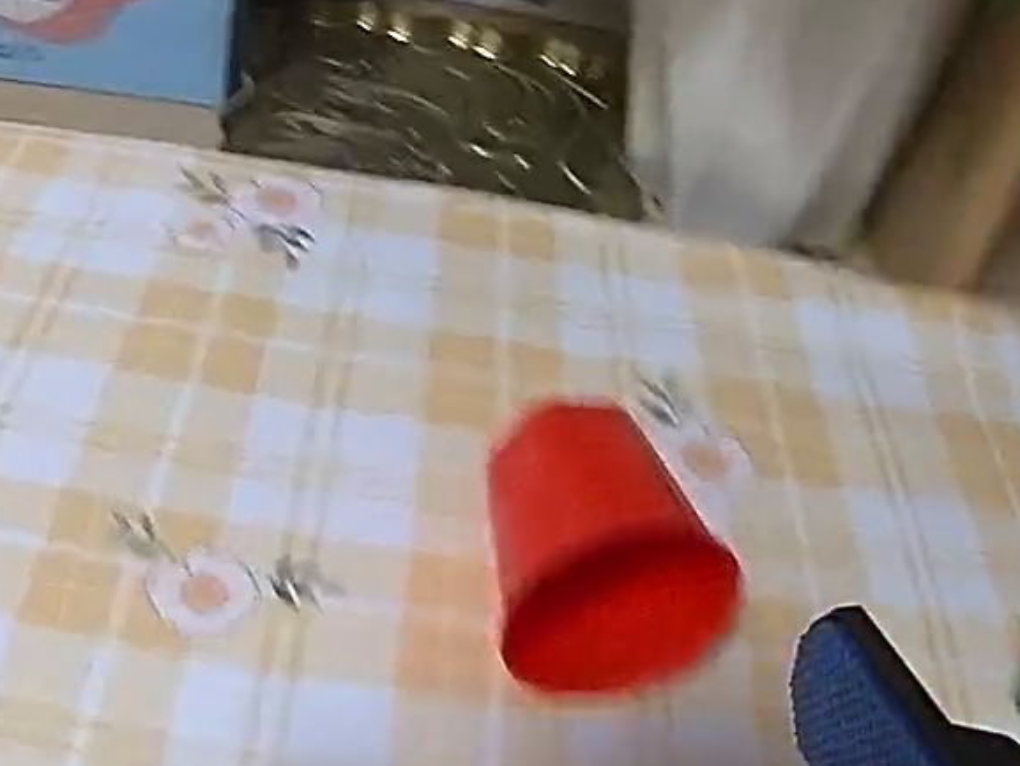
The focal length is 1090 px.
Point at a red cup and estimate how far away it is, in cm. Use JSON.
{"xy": [617, 582], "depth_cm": 30.5}
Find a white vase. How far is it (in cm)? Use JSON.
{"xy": [775, 94], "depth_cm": 43.5}
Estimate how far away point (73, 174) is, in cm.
44.8
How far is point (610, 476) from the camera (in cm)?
27.7
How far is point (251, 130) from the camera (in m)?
0.538
